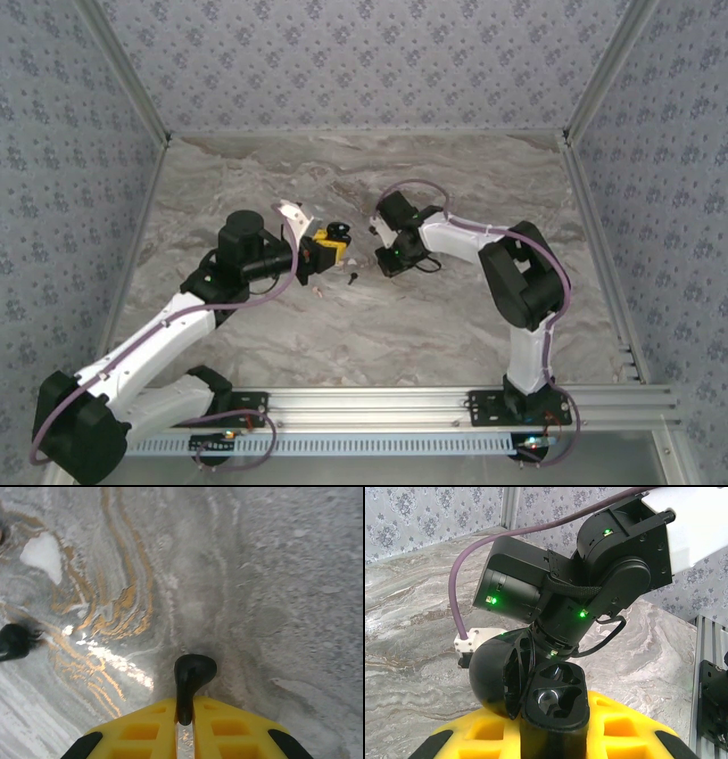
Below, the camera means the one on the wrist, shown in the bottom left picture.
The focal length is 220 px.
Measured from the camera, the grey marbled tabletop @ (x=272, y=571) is 8.1cm away.
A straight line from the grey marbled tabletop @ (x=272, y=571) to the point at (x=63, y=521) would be 8.6cm long.
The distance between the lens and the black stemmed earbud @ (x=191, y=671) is 8.6cm.
